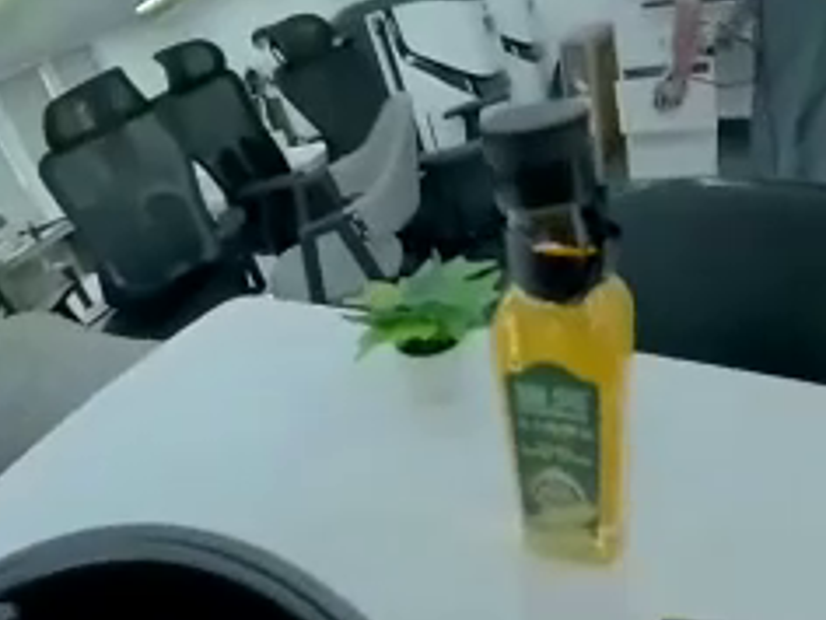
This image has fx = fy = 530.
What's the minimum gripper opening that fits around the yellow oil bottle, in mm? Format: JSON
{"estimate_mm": 48}
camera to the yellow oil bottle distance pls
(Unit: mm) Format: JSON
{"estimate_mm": 172}
